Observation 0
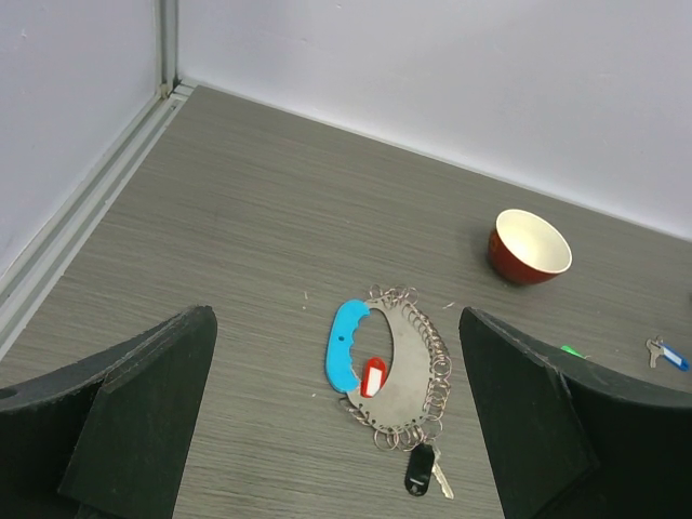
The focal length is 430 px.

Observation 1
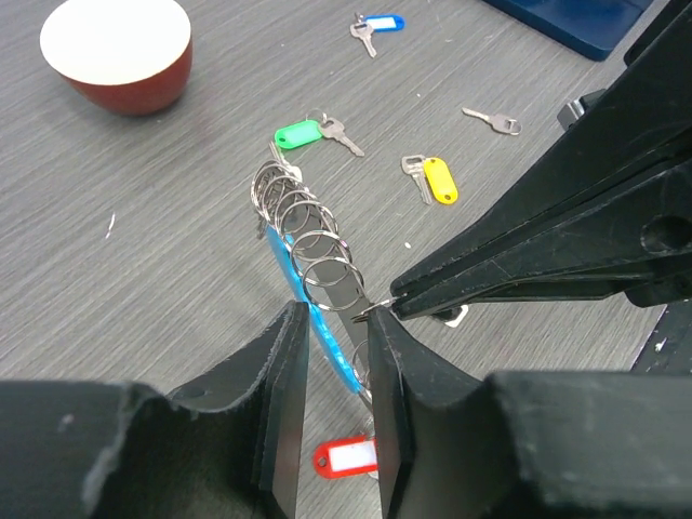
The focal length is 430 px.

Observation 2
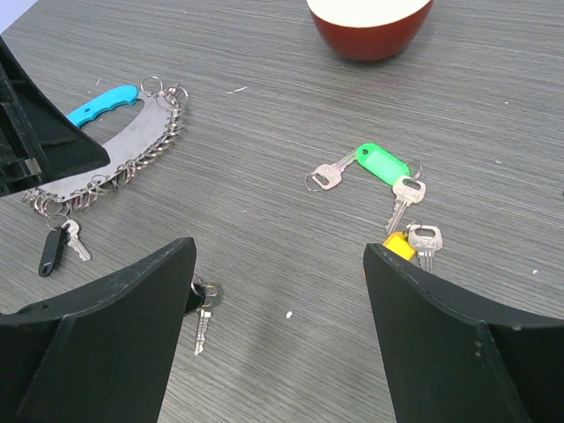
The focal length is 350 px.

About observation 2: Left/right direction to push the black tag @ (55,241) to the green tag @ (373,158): right.
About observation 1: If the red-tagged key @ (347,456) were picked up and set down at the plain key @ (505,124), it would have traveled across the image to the right.
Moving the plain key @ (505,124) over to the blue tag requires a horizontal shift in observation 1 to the left.
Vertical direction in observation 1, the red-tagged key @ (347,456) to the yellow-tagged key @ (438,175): up.
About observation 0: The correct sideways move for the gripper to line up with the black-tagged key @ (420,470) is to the right.
